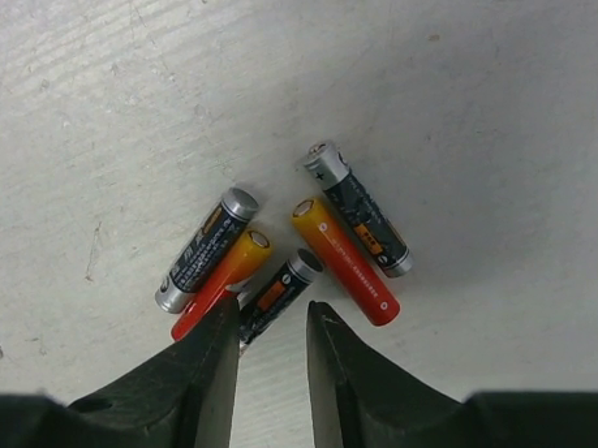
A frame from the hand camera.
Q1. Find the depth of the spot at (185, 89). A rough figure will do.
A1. 13 cm.

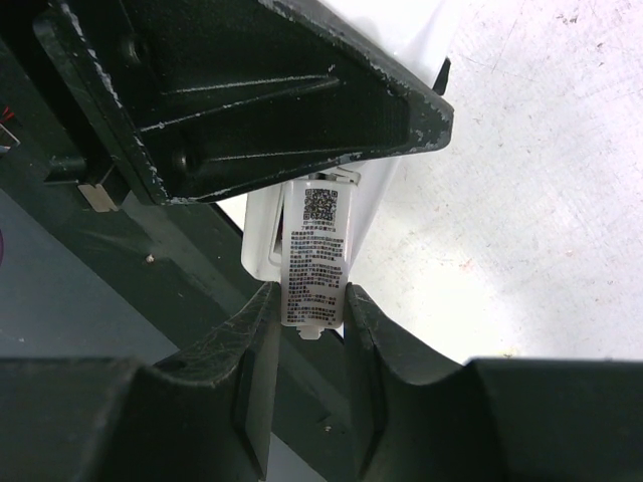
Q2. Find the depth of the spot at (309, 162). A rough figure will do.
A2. 11 cm.

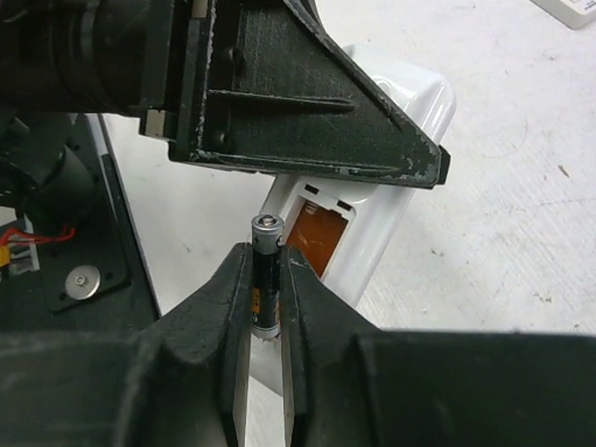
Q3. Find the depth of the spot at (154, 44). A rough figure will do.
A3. 15 cm.

